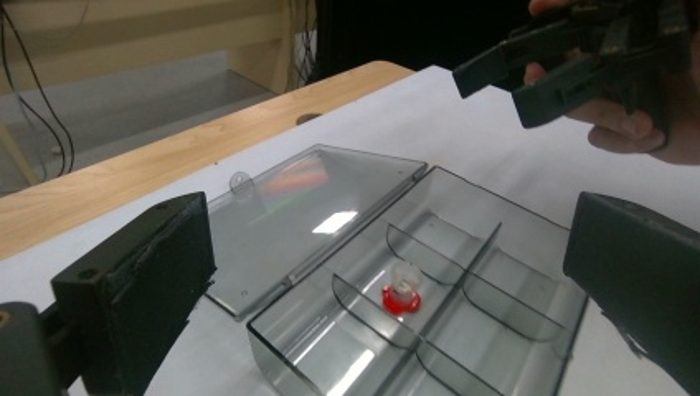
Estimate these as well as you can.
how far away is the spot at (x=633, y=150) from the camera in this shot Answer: About 25.1 centimetres
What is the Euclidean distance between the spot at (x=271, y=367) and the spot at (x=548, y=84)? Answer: About 19.4 centimetres
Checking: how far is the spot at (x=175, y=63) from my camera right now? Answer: About 215.3 centimetres
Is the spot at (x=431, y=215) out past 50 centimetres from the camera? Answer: No
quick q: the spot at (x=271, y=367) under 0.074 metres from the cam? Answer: No
